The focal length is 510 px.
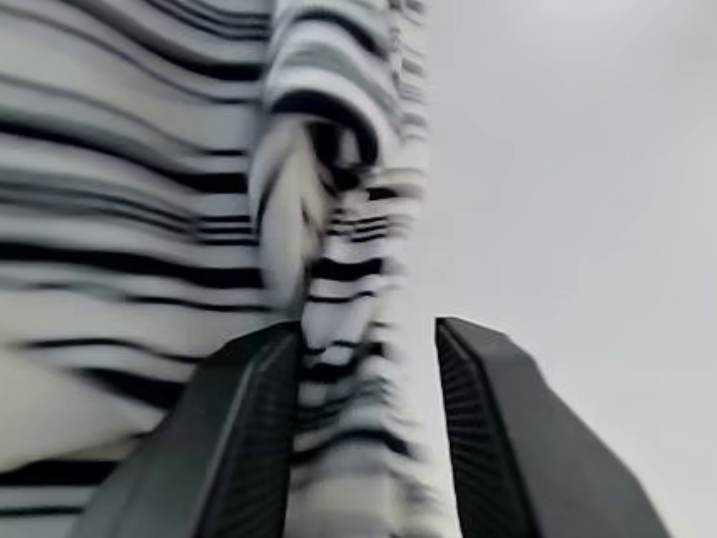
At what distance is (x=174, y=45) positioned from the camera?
4.44 inches

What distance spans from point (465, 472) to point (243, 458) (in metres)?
0.03

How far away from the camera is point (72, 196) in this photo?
0.10m

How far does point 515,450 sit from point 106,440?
66mm

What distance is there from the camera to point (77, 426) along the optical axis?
0.09 meters

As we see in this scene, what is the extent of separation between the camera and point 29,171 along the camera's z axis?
9.8 cm

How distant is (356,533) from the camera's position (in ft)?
0.29

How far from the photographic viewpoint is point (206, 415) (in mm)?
68

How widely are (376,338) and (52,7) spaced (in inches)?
3.61

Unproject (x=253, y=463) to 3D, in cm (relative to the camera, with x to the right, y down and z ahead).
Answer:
(-1.4, 2.6, 7.0)

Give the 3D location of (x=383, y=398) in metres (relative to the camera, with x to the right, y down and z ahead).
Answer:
(0.005, 0.025, 0.095)

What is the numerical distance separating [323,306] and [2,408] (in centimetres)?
5.3

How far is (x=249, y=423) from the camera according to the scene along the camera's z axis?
0.226 feet

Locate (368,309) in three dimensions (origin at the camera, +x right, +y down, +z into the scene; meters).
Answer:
(0.002, 0.008, 0.096)

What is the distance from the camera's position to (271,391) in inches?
3.12

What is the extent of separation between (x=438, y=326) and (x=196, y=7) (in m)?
0.09

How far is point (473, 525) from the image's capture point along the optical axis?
7.0 cm

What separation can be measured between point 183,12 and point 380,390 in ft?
0.30
